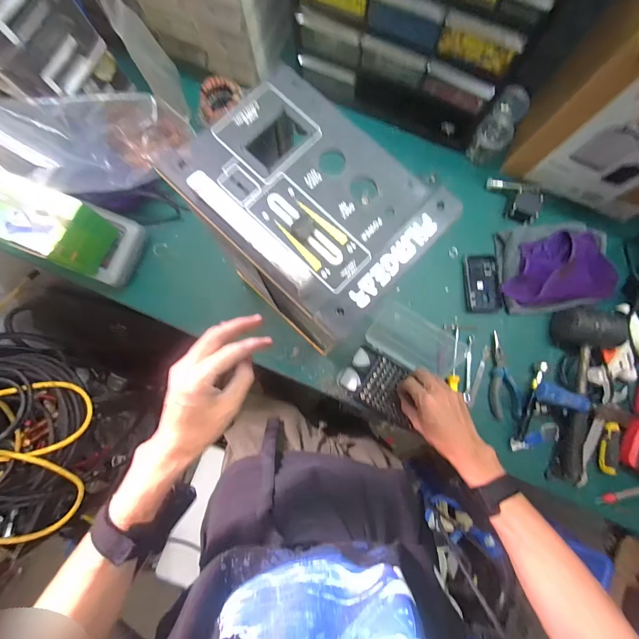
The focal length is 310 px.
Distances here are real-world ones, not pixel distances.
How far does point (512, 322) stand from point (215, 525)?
0.609 m

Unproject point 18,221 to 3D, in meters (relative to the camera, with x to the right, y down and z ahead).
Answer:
(-0.482, -0.156, 0.500)

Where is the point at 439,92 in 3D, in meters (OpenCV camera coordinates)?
(0.207, -0.394, 0.541)

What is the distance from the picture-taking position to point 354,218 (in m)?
0.275

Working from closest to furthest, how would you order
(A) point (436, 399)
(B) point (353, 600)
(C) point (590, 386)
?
(B) point (353, 600) → (A) point (436, 399) → (C) point (590, 386)

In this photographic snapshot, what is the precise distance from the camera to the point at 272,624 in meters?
0.232

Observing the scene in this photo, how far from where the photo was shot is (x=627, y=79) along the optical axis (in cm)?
39.0

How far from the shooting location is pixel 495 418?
59.9 cm

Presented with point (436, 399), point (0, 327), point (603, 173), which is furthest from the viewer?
point (0, 327)

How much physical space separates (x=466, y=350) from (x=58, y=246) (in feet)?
2.395

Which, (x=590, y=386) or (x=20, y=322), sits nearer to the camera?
(x=590, y=386)

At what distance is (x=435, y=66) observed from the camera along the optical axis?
19.44 inches

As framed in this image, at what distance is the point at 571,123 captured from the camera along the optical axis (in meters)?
0.486

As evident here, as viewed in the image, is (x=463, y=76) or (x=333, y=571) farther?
(x=463, y=76)

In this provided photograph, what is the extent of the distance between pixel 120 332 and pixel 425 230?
109.8 centimetres

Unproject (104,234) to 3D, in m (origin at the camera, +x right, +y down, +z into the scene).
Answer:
(-0.388, -0.154, 0.563)

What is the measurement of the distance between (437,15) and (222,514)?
29.18 inches

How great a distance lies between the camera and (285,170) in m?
0.279

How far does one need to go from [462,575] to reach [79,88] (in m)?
1.592

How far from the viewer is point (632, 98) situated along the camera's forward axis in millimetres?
405

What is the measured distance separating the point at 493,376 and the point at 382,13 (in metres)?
0.623

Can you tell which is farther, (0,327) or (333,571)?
(0,327)

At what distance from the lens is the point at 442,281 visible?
2.045 ft
